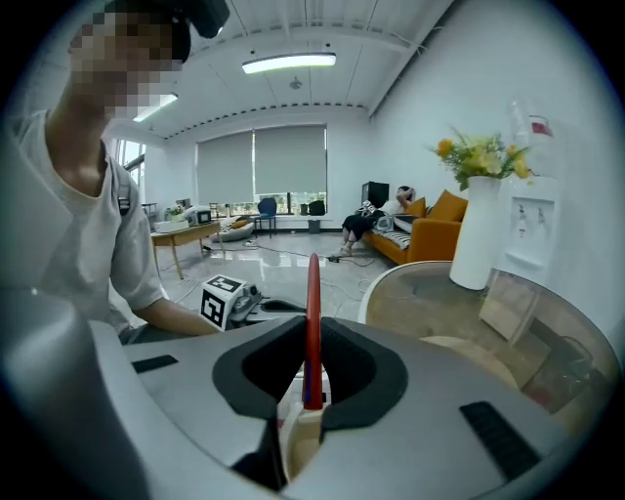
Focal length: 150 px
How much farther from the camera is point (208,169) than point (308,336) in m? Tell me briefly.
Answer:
Seen from the camera, point (208,169) lies further off than point (308,336) by about 3.08 metres.
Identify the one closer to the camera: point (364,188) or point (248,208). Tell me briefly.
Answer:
Of point (364,188) and point (248,208), the camera is closer to point (364,188).
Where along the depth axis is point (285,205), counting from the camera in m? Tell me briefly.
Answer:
The depth of point (285,205) is 3.41 metres.
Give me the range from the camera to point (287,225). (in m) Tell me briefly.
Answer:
Point (287,225) has a depth from the camera of 3.36 metres.
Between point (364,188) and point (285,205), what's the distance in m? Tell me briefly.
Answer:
The distance from point (364,188) to point (285,205) is 1.81 metres.
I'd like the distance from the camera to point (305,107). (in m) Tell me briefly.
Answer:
Seen from the camera, point (305,107) lies at a depth of 2.69 metres.
